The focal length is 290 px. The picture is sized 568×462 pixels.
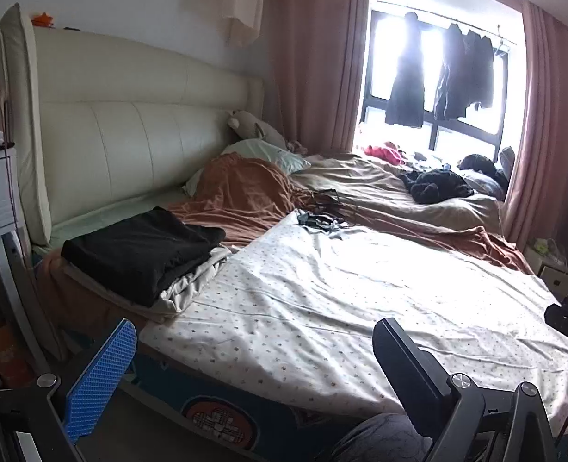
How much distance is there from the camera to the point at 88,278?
40.6 cm

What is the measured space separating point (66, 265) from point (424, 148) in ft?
9.260

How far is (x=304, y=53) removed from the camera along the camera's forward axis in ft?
5.575

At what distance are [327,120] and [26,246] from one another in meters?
1.812

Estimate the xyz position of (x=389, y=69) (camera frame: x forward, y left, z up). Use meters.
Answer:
(2.391, -1.109, 1.610)

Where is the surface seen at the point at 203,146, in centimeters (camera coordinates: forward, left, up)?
(128.8, 38.0, 40.8)

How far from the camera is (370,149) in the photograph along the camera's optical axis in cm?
199.7

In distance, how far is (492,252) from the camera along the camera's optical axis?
103.7cm

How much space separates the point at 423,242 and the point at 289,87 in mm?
1377

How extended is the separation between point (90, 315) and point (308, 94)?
1.841 metres

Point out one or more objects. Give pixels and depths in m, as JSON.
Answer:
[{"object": "black garment", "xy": [144, 250], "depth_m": 0.479}]

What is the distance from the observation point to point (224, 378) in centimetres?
37.6

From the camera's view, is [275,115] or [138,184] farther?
[275,115]

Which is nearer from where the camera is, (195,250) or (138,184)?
(195,250)

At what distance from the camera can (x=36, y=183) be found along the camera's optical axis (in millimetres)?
487

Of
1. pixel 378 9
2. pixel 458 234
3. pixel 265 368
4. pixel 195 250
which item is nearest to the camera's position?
pixel 265 368

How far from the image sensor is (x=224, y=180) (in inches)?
44.56

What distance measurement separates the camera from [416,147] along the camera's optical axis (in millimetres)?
2404
